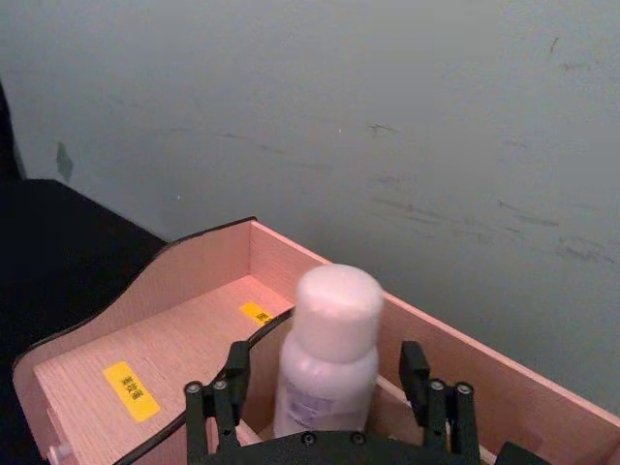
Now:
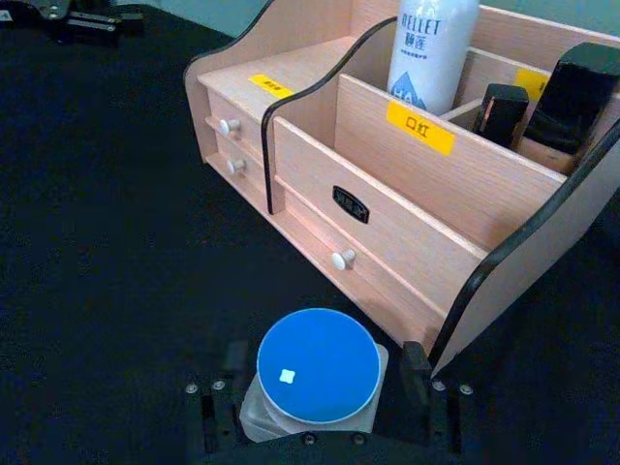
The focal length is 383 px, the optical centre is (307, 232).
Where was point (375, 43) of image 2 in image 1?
[262, 351]
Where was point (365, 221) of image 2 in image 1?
out of view
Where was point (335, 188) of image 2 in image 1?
out of view
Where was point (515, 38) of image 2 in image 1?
[427, 340]
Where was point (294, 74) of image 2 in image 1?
[168, 358]
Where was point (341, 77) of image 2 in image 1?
hidden
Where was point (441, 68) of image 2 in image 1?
hidden
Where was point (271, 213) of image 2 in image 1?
out of view
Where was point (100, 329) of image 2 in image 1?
out of view
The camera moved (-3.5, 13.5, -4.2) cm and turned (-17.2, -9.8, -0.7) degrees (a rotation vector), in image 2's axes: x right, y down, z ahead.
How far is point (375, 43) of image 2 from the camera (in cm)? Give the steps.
Match in image 1: (262, 351)
Lens distortion: small
Without the rotation = (262, 351) rotated by (17.2, 9.8, 0.7) degrees = (328, 232)
Shift in y = 232 − 43 = 189 px
Pixels from centre = 232 − 232 = 0 px
Depth = (focal length × move down − pixels from centre × move ahead) ÷ shift = (383 × 13.5 − 0 × (-4.2)) ÷ 189 = (5170.5 − 0) ÷ 189 = 5170.5 ÷ 189 = 27.4 cm
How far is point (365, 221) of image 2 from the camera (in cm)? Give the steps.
Match in image 1: out of view, so can't triangulate
Depth ≈ 21.3 cm
